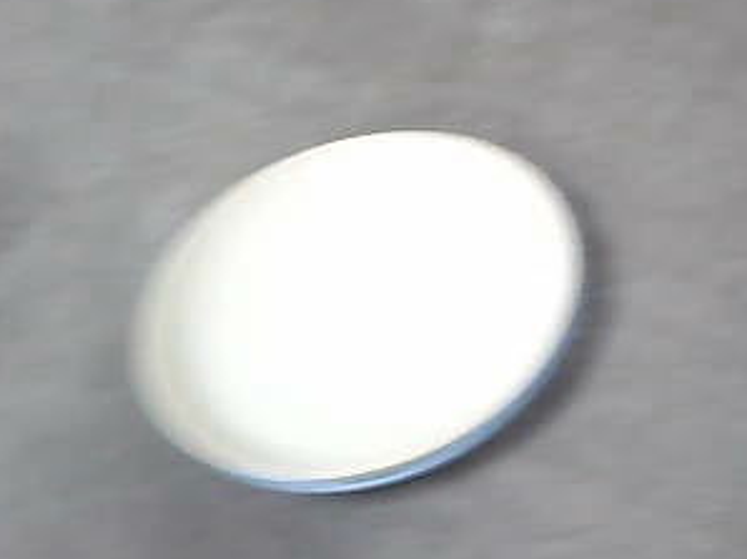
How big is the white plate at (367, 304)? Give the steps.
True size ≈ 21.8 cm
Edges: (145, 405), (576, 220)
Apparent size = √((576 - 145)² + (405 - 220)²) = 469 px
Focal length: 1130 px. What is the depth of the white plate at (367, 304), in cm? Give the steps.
Distance from the camera = focal length × true size / apparent size = 1130 × 21.8 / 469 = 52.5 cm
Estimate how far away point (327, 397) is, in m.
0.523
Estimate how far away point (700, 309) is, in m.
0.513
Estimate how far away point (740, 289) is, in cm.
51.4
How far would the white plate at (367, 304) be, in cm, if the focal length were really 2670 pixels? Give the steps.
Distance from the camera = focal length × true size / apparent size = 2670 × 21.8 / 469 = 124.1 cm
